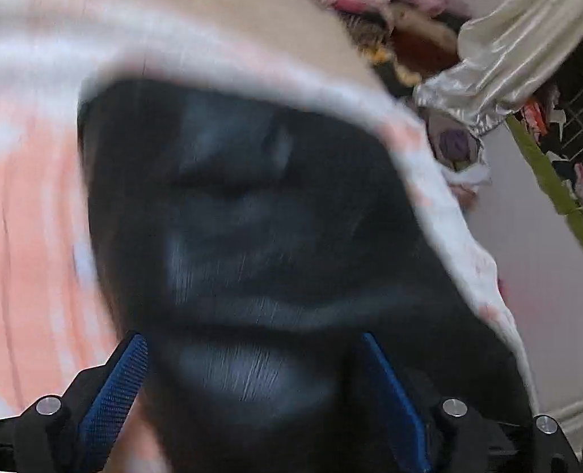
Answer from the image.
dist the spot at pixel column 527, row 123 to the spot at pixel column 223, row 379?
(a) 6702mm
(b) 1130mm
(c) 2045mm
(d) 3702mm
(c)
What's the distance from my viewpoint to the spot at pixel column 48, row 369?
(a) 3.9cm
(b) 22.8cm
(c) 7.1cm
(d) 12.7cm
(d)
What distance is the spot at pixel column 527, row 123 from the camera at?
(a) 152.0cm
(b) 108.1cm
(a)
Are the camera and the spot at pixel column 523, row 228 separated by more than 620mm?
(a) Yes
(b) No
(a)
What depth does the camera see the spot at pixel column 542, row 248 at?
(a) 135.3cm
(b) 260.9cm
(a)
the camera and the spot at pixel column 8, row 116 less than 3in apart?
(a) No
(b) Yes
(a)
